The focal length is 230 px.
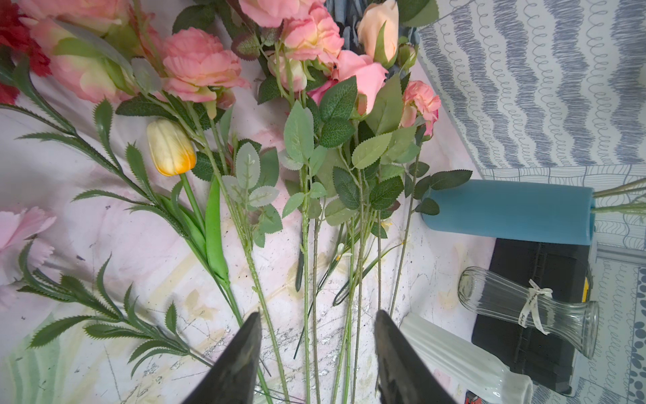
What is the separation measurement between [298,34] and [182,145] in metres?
0.129

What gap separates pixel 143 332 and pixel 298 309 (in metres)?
0.165

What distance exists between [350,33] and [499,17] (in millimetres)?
275

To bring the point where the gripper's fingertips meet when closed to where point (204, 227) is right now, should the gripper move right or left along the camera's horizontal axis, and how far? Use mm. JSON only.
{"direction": "left", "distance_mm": 108}

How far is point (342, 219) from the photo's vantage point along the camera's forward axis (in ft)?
0.934

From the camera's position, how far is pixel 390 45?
23.7 cm

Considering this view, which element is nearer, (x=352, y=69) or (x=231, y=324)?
(x=352, y=69)

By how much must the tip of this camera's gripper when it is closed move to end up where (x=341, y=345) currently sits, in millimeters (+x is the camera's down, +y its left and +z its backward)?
(160, -35, -246)

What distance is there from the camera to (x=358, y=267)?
0.340 metres

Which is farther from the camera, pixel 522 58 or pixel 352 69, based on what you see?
pixel 522 58

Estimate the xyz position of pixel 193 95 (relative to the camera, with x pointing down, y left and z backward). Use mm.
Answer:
(-72, 94, -171)

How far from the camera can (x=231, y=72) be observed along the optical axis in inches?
7.26

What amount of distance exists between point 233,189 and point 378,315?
0.551 ft

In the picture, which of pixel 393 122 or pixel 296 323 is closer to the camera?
pixel 393 122

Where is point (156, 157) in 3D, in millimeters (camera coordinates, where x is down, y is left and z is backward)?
(-29, 129, -182)

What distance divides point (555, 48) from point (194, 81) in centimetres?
50.4

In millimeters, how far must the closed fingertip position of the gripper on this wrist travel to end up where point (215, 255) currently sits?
163

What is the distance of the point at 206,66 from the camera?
16.8cm

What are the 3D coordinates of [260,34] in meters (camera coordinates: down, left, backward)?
(-0.128, 0.049, -0.190)

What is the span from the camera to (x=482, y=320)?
62.4cm

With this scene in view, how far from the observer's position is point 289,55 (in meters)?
0.197

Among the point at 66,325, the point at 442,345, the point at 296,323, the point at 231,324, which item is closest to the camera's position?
the point at 66,325

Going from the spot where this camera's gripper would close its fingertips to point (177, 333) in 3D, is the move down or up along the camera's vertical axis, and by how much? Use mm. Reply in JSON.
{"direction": "down", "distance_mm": 70}

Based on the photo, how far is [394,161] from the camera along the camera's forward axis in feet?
0.972

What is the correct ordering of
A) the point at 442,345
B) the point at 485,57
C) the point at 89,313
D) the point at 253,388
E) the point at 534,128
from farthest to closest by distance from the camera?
the point at 534,128 → the point at 485,57 → the point at 442,345 → the point at 89,313 → the point at 253,388

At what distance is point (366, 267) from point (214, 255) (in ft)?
0.789

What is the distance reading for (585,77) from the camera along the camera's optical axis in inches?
14.06
